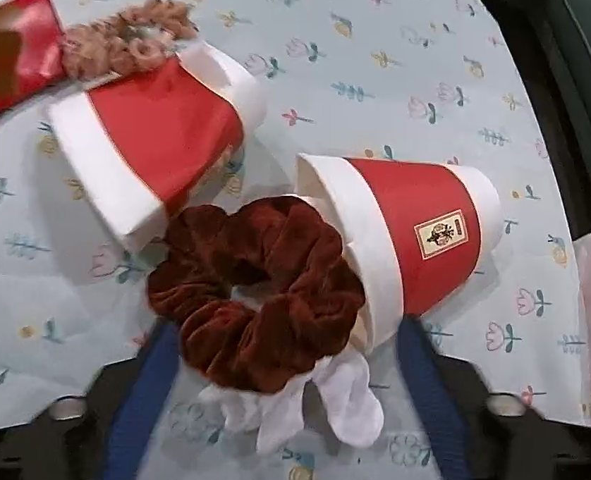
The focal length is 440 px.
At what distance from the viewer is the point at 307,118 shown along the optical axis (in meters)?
0.226

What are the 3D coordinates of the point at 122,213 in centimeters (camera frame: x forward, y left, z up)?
(15.4, 6.5, 0.9)

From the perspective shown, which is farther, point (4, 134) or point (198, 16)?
point (198, 16)

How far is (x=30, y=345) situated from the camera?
161mm

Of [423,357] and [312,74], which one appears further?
[312,74]

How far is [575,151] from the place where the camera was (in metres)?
0.854

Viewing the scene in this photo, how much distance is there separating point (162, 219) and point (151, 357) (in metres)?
0.073

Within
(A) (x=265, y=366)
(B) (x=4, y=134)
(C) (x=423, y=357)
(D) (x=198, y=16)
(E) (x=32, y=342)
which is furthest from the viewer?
(D) (x=198, y=16)

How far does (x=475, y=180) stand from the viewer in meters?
0.190

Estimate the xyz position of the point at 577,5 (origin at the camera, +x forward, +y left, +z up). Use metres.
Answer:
(0.591, -0.529, 0.419)

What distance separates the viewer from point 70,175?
0.189 metres

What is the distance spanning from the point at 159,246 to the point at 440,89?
193 millimetres

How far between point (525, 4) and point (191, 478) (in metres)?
0.985

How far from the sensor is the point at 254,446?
0.168 meters

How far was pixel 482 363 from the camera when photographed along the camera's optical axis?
7.91 inches

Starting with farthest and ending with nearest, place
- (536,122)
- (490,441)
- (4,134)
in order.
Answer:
(536,122), (4,134), (490,441)

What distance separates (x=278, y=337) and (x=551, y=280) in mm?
183

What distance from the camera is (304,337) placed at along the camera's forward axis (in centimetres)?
12.7

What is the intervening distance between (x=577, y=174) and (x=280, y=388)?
96.8 cm

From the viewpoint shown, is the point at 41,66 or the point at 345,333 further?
the point at 41,66

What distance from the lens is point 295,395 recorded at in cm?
16.9

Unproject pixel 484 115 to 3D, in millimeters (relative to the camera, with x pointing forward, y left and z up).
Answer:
(255, -123, 79)

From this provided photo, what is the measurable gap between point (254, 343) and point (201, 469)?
0.260 ft
